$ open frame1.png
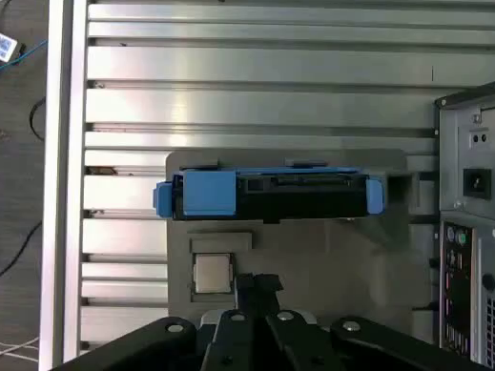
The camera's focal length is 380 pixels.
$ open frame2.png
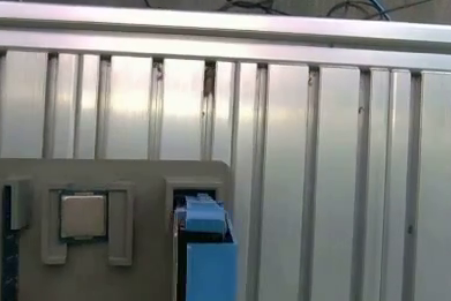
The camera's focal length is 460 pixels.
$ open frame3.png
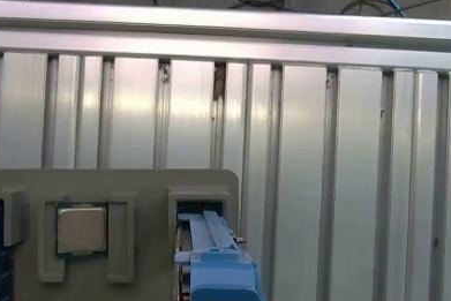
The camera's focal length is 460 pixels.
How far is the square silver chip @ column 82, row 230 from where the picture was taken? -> Its depth is about 30.5 centimeters.
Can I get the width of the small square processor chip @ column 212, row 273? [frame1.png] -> My estimate is 3.6 centimeters.
